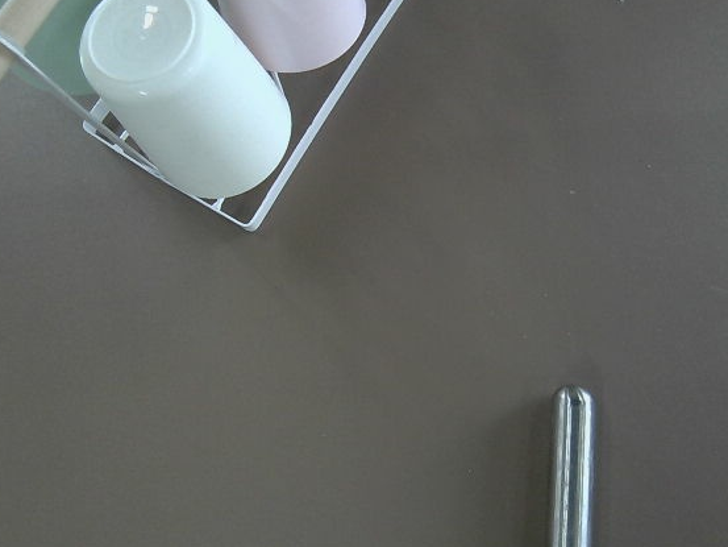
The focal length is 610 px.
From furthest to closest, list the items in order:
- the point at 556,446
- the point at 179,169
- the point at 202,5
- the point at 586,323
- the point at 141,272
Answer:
the point at 141,272 → the point at 586,323 → the point at 556,446 → the point at 179,169 → the point at 202,5

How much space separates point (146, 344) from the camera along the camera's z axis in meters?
0.387

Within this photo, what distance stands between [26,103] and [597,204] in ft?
1.257

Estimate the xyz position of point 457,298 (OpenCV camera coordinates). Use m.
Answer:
(0.058, 0.015, 0.377)

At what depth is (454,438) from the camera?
36.4 centimetres

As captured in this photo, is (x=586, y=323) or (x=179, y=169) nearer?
(x=179, y=169)

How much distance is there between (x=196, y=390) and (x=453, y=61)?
0.267 meters

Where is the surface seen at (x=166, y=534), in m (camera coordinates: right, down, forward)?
(-0.117, 0.155, 0.368)

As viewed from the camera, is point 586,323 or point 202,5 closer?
point 202,5

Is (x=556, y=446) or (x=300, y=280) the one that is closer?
(x=556, y=446)

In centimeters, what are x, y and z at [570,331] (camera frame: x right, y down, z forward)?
(12.5, 3.5, 36.8)

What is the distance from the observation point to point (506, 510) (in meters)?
0.355

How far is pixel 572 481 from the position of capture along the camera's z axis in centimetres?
33.7

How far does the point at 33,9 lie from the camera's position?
0.235m

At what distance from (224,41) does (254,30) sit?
47 mm

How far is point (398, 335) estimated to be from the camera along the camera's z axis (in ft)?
1.234

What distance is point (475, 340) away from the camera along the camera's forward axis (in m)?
0.372

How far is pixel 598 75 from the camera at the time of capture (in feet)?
1.287

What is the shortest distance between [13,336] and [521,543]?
33.7cm

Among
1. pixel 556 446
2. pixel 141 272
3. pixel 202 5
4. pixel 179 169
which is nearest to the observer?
pixel 202 5

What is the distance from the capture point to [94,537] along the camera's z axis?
1.217 ft

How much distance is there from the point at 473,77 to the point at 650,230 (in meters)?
0.149

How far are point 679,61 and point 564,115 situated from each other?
0.084 meters
